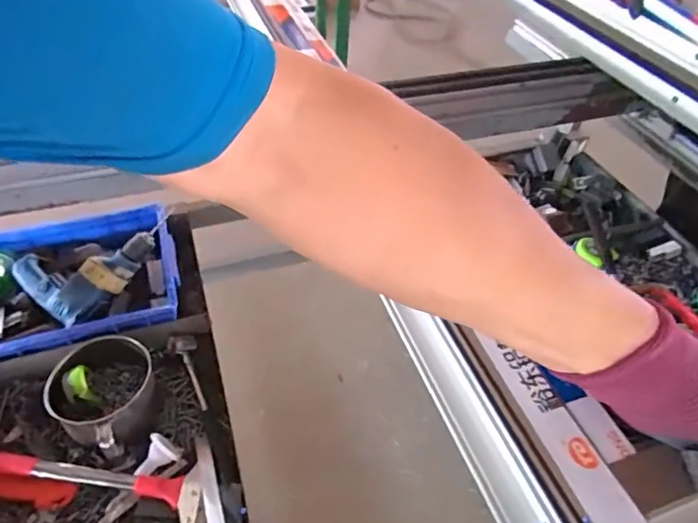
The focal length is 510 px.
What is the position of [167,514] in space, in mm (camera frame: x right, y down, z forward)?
(-237, 328, 664)

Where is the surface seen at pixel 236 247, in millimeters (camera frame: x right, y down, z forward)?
(-260, -34, 1148)

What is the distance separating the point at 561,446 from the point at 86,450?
66.6 cm

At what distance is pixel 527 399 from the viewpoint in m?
0.32

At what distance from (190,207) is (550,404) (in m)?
0.84

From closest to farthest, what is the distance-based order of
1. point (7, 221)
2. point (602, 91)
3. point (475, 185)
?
point (475, 185) < point (7, 221) < point (602, 91)

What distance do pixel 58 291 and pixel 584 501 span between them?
0.81m

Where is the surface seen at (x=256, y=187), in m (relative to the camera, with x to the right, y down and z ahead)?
(-0.045, -0.036, 0.243)

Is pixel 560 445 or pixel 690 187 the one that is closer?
pixel 560 445

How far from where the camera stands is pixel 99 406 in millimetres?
755

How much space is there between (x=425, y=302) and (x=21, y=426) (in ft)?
2.45

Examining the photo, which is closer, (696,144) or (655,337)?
(655,337)

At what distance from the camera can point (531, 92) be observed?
924 mm

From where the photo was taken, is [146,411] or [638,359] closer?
[638,359]

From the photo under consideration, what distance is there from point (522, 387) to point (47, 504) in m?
0.67

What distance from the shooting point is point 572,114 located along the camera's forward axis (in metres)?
0.98

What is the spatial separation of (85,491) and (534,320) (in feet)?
2.25

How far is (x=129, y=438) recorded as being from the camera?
0.74m

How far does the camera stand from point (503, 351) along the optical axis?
0.34 meters

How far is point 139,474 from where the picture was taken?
688mm

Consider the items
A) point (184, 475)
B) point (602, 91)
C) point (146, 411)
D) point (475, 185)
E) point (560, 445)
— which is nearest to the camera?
point (475, 185)

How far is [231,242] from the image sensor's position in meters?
1.14

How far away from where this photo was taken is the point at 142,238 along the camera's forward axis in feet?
2.68
